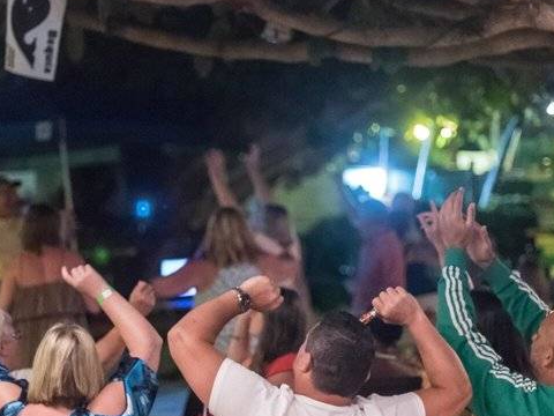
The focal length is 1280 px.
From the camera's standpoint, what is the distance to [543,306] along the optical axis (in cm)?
443

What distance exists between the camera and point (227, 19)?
842 cm

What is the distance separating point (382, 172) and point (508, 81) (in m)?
10.5

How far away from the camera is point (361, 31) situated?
294 inches

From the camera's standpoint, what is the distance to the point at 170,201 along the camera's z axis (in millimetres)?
11965

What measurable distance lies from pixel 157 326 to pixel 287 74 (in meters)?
2.71

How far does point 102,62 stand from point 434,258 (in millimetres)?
2941

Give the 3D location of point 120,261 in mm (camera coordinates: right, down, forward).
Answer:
(-1392, 478, 11389)

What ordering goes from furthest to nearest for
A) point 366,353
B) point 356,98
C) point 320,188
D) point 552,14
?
1. point 320,188
2. point 356,98
3. point 552,14
4. point 366,353

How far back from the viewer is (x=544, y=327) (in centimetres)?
371

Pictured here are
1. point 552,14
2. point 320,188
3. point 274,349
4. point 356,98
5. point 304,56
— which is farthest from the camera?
point 320,188

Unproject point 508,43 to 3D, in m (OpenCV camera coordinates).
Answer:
(1.35, -0.96, 7.51)

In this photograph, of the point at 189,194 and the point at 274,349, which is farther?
the point at 189,194

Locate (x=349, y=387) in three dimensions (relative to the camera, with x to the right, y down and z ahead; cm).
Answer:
(19, 48, 347)

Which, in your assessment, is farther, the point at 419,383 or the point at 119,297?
the point at 419,383

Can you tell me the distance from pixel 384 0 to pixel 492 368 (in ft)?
12.9

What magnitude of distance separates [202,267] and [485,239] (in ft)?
9.11

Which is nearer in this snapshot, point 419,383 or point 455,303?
point 455,303

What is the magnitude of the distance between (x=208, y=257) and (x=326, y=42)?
189 centimetres

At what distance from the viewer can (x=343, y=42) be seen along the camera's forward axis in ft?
26.2

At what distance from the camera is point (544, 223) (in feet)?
57.1

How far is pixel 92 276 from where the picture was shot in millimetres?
4006

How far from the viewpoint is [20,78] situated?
990 cm
